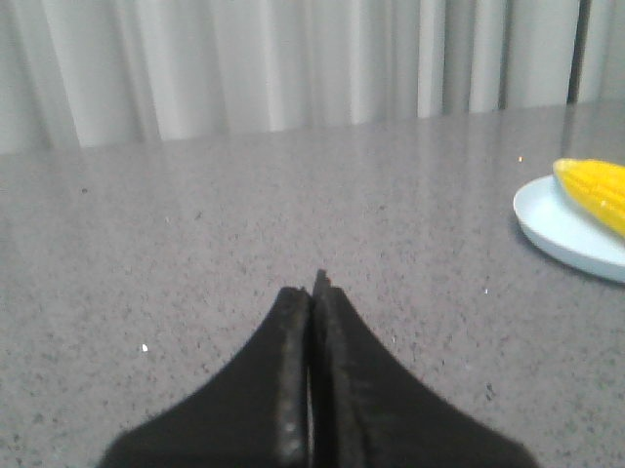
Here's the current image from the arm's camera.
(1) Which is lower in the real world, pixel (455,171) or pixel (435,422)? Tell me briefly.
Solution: Of pixel (455,171) and pixel (435,422), pixel (455,171) is lower.
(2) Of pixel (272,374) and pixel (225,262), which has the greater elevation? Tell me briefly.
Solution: Of pixel (272,374) and pixel (225,262), pixel (272,374) is higher.
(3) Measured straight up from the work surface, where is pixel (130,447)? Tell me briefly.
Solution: Pixel (130,447) is 145 mm above the work surface.
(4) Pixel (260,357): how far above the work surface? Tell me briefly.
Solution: Pixel (260,357) is 135 mm above the work surface.
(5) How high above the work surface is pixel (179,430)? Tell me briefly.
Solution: Measured up from the work surface, pixel (179,430) is at 143 mm.
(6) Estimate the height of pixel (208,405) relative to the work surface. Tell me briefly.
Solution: Measured up from the work surface, pixel (208,405) is at 140 mm.
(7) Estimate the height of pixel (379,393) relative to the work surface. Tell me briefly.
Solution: Pixel (379,393) is 136 mm above the work surface.
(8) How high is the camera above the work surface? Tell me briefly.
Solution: The lens's height over the work surface is 192 mm.
